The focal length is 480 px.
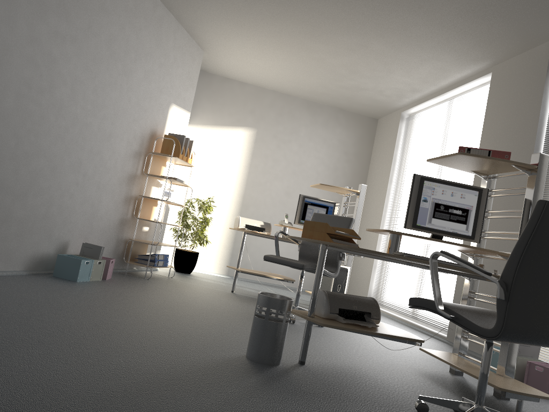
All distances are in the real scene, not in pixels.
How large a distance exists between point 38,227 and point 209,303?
1.60m

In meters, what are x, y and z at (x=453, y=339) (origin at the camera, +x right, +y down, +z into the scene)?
(1.81, 1.36, 4.82)

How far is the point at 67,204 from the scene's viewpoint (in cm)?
430

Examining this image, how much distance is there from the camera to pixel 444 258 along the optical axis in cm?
537

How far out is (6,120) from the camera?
3.49m

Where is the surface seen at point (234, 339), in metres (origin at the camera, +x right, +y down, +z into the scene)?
(-0.26, 0.87, 3.08)

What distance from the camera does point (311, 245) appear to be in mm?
4681

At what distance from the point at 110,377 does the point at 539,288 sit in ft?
5.93

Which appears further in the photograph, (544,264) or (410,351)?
(410,351)

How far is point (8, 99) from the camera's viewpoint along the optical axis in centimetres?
348

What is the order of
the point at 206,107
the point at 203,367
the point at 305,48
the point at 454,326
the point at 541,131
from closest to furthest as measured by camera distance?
the point at 203,367 < the point at 541,131 < the point at 454,326 < the point at 305,48 < the point at 206,107

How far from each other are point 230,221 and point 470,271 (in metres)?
5.06

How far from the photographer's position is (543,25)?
4.17m

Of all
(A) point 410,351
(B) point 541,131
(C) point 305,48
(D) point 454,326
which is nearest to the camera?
(A) point 410,351

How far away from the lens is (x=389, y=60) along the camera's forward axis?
18.1ft

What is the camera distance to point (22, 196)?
12.4 ft

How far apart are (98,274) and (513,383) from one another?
3.43 metres

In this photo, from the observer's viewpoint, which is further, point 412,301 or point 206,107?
point 206,107

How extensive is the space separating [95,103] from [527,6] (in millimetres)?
3865

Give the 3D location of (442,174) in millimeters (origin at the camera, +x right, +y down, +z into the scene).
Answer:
(2053, -391, 5825)

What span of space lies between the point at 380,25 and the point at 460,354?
10.4ft

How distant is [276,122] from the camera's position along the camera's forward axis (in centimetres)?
747
